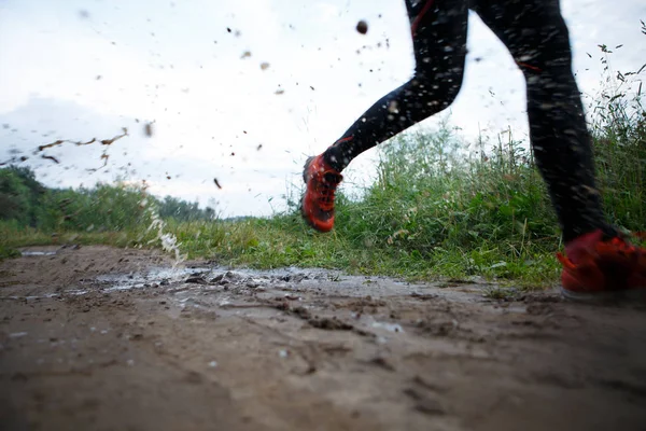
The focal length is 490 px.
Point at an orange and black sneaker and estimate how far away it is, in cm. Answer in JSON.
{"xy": [602, 268], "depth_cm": 113.5}
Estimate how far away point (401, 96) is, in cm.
150.6
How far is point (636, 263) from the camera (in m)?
1.111
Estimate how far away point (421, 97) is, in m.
1.480
